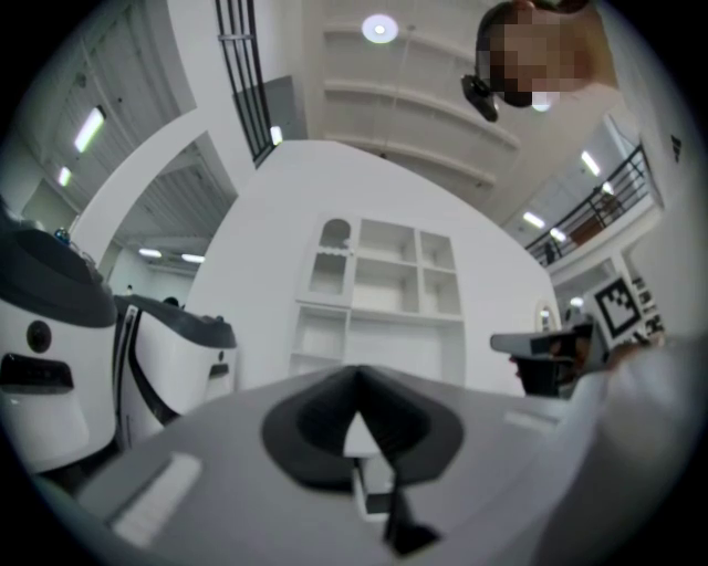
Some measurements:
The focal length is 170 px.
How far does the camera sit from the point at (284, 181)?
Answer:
1.52 m.
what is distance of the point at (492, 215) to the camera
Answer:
4.68 m.
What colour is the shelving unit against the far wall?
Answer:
The shelving unit is white.
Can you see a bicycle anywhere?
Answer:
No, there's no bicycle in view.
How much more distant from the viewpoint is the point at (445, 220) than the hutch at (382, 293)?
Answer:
0.34 m.
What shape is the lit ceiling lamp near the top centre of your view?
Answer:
That ceiling lamp is round.
